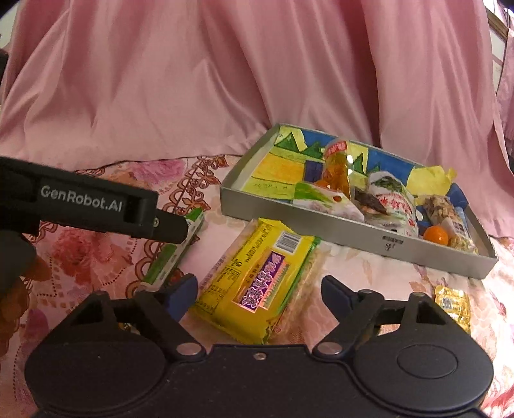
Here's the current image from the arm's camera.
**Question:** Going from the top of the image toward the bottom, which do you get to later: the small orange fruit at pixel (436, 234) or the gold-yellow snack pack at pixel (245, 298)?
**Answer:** the gold-yellow snack pack

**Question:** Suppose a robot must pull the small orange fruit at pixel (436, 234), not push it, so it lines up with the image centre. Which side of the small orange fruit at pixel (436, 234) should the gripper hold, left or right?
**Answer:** left

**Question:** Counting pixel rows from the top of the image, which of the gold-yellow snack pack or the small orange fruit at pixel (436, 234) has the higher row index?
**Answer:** the gold-yellow snack pack

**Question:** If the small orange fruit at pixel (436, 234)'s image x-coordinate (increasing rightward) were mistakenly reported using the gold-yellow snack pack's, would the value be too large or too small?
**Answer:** too small

